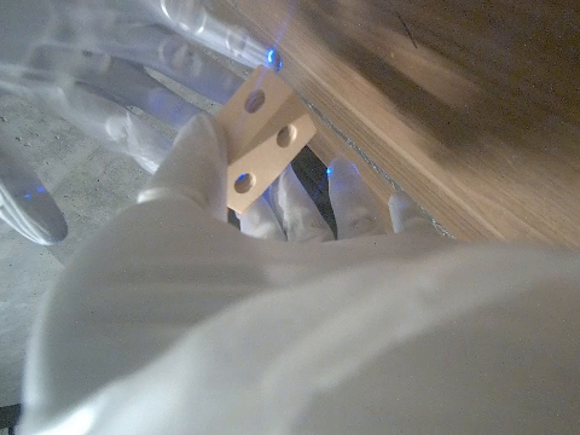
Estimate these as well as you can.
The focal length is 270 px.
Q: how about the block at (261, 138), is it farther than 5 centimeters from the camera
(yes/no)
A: Yes
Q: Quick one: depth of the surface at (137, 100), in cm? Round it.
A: Around 17 centimeters
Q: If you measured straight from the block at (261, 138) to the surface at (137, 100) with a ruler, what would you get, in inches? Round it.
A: Around 4 inches
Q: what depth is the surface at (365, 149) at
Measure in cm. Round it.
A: Around 32 centimeters
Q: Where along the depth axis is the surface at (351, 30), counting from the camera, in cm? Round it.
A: Around 19 centimeters
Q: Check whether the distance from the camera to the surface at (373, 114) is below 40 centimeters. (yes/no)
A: Yes
